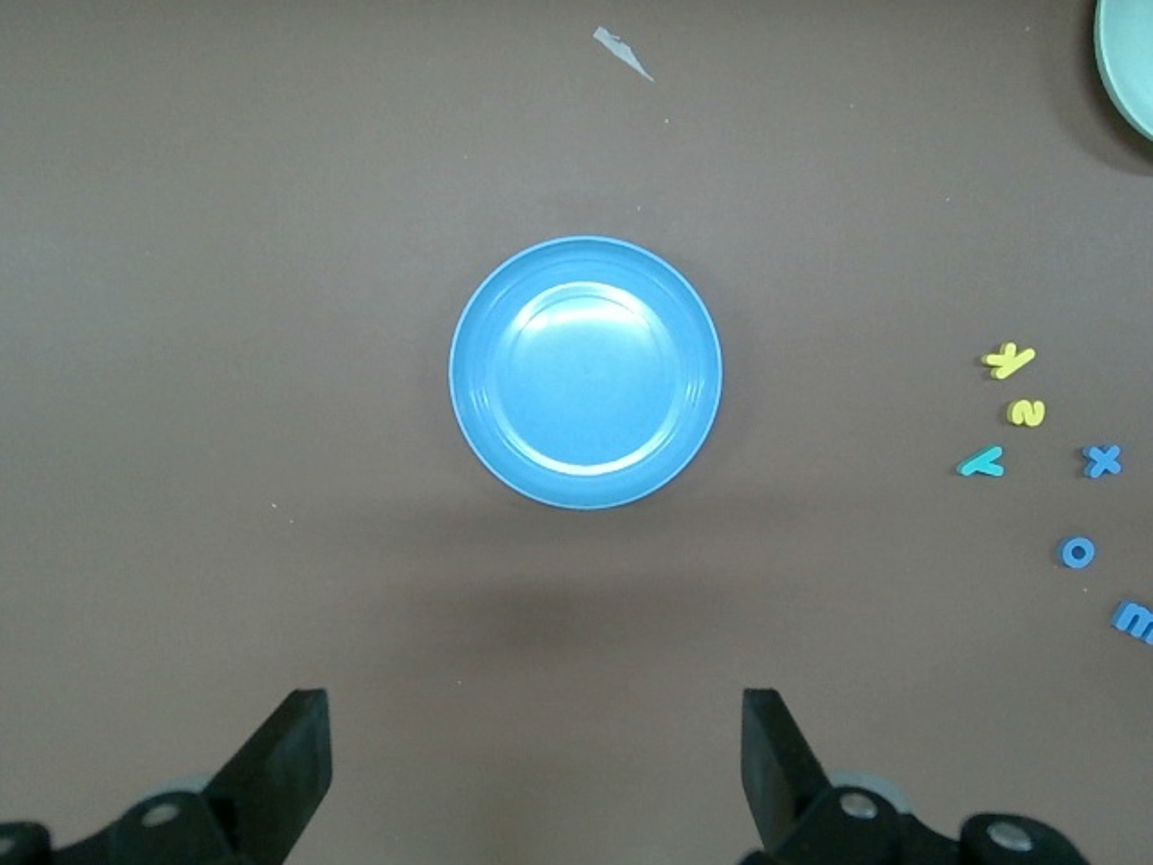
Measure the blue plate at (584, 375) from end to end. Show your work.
True span ≈ 19.9 cm
Edges: (449, 373), (723, 373)
Span in pixels = 723 - 449 = 274 px
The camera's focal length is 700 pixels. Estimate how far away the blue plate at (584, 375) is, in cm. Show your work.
Depth = focal length * true span / span in pixels = 700 * 19.9 / 274 = 50.8 cm
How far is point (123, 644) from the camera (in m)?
0.553
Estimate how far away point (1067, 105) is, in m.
0.510
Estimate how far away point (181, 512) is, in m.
0.541
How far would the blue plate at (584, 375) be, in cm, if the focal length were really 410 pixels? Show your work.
Depth = focal length * true span / span in pixels = 410 * 19.9 / 274 = 29.8 cm
